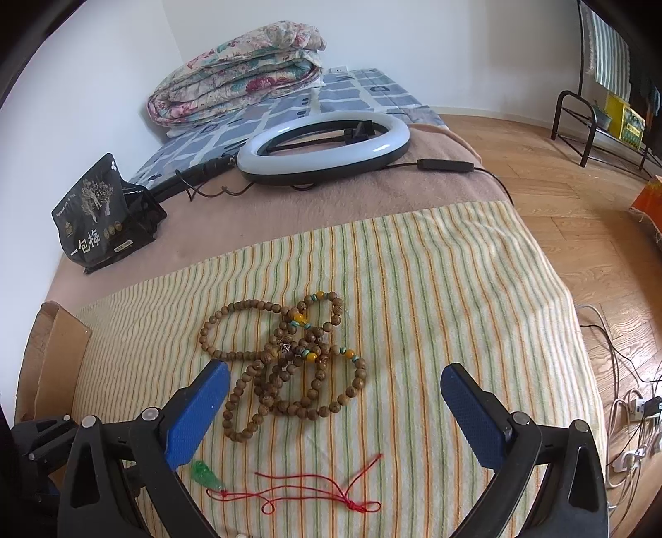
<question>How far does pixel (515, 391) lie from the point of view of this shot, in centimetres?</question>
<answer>11.9 centimetres</answer>
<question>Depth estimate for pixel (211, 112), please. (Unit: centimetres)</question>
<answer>75.2 centimetres</answer>
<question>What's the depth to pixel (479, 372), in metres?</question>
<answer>0.132 metres</answer>
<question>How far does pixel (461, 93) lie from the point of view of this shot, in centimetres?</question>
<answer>101.4 centimetres</answer>
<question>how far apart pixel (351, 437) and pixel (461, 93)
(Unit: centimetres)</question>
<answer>167.6 centimetres</answer>
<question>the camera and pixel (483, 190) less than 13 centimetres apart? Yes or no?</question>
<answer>no</answer>
